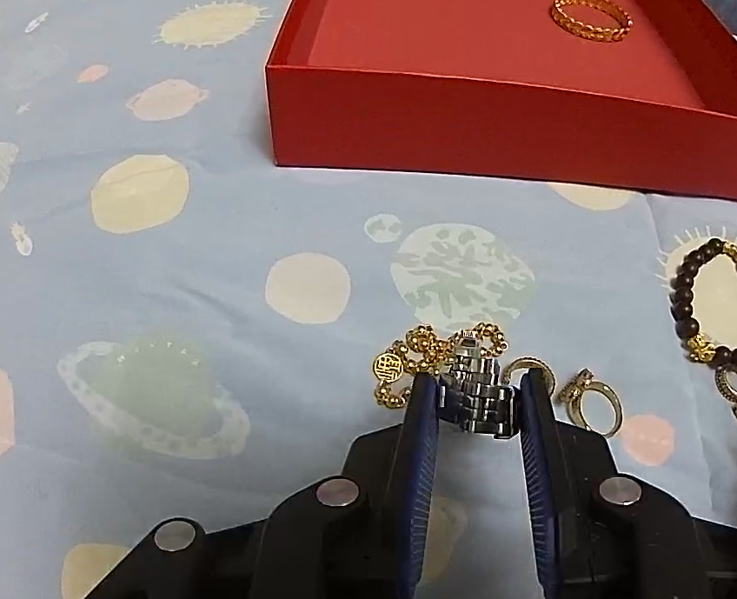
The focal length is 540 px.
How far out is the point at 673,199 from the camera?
0.223 m

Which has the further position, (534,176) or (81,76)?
(81,76)

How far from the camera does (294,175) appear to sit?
221 mm

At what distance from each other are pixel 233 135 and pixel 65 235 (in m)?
0.088

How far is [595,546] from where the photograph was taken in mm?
67

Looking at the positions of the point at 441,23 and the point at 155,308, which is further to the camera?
the point at 441,23

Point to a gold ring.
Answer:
(599, 408)

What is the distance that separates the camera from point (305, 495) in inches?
3.16

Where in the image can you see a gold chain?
[416, 356]

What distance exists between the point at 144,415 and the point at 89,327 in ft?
0.138

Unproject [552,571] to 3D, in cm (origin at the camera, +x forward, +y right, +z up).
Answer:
(6.6, 2.4, -3.9)

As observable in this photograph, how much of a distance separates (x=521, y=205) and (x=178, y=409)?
15.5 cm

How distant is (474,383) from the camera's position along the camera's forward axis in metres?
0.126

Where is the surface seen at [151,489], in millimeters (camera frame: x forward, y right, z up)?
(150, -69, -58)

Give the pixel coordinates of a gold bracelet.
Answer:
(592, 16)

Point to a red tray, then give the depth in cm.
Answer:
[534,129], 19.9 cm

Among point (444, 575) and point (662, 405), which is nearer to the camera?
point (444, 575)

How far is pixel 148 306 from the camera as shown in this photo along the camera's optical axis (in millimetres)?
184

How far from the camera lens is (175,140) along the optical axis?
231mm

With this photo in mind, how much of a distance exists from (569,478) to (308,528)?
4.2 centimetres

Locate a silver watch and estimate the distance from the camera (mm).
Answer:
[477,401], 124 mm

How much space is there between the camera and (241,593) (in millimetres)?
71
